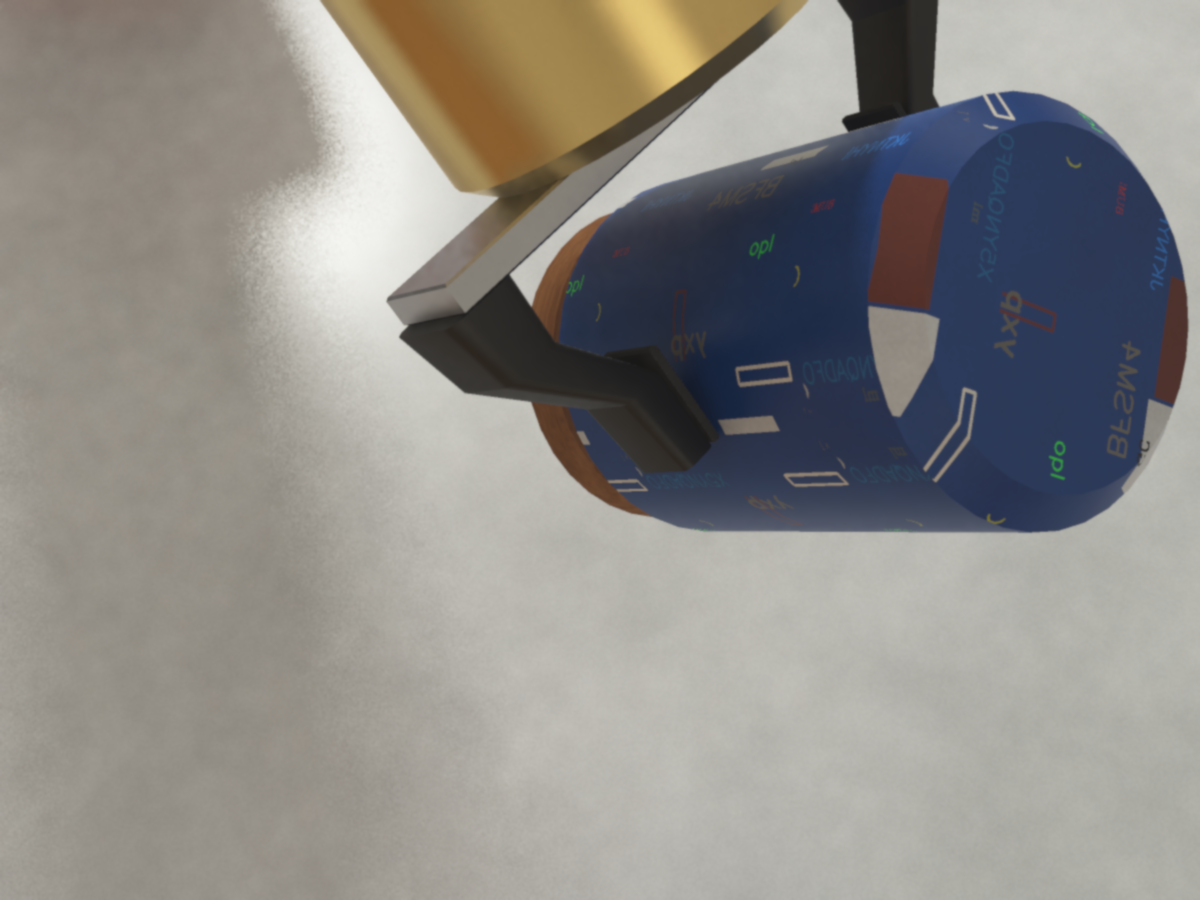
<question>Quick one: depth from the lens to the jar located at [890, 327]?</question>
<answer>0.28 m</answer>
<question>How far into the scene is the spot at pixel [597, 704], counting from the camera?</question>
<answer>0.51 m</answer>
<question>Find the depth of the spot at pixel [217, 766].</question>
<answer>0.50 m</answer>
